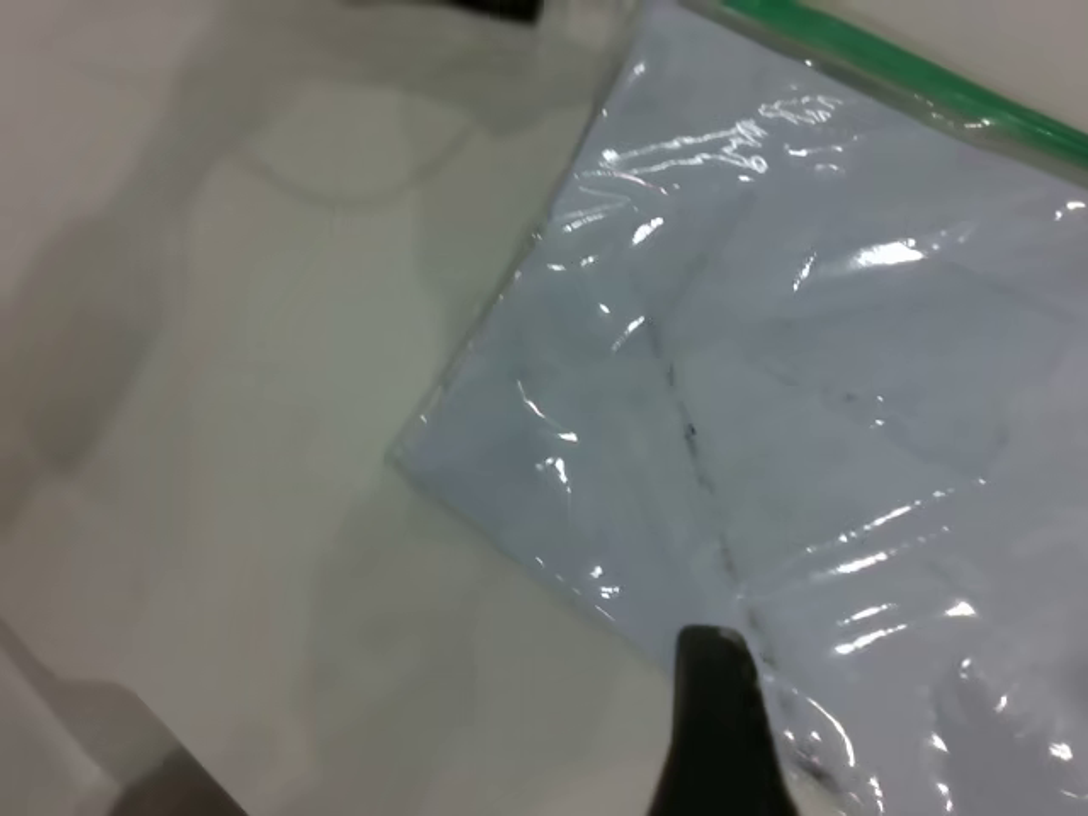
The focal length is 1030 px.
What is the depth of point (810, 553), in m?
0.351
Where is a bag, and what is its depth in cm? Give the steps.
Pixel: (816, 376)
Edge pixels: (740, 629), (1028, 125)
Size in pixels = sqrt((1028 - 740)^2 + (629 - 125)^2) = 580 px
Actual size ≈ 19.7 cm
Depth = focal length * actual size / size in pixels = 1030 * 19.7 / 580 = 35.0 cm
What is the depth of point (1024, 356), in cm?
33.6
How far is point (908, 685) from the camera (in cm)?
33.0
